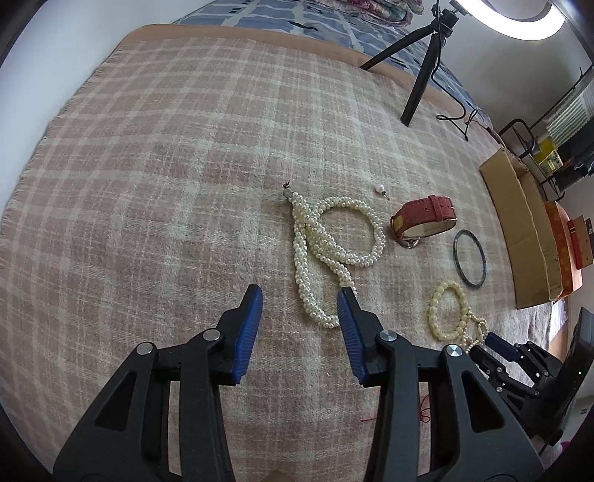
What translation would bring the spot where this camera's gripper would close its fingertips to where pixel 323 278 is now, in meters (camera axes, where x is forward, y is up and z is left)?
(0.029, 0.003, -0.019)

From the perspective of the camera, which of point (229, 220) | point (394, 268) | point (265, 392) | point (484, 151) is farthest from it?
point (484, 151)

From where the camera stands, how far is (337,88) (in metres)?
0.25

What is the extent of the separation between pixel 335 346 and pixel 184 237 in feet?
0.42

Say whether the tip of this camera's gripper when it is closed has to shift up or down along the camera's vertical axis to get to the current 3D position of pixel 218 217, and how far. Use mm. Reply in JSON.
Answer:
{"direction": "up", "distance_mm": 46}

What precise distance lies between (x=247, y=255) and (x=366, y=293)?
91 millimetres

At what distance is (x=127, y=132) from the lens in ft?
0.51

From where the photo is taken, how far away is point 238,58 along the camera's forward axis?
0.23 metres

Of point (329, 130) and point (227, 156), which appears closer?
point (227, 156)

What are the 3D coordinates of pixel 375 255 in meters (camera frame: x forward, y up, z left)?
(0.170, -0.017, -0.061)

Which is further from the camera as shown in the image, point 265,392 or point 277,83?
point 277,83

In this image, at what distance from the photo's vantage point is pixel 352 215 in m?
0.18

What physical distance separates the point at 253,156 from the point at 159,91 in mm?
149

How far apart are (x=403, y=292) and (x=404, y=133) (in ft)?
0.68

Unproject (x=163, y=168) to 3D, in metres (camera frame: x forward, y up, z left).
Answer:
(0.153, 0.051, 0.106)

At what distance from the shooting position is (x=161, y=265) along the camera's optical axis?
130mm

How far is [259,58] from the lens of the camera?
0.24 m

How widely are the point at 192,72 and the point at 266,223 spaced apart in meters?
0.22

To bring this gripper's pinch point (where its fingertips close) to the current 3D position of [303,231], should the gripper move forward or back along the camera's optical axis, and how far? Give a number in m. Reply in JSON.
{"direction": "forward", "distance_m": 0.033}

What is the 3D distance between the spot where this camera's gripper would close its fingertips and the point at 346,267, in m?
0.05

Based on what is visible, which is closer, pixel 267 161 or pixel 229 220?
pixel 229 220

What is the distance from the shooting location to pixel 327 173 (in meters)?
0.19

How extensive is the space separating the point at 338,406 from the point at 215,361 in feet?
0.38

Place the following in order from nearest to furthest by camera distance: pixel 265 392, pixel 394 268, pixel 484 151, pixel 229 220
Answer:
pixel 265 392 → pixel 229 220 → pixel 394 268 → pixel 484 151

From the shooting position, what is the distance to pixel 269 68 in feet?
0.78

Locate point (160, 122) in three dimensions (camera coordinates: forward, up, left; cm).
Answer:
(16.7, 10.4, 12.8)

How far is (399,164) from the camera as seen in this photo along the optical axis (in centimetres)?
22.6
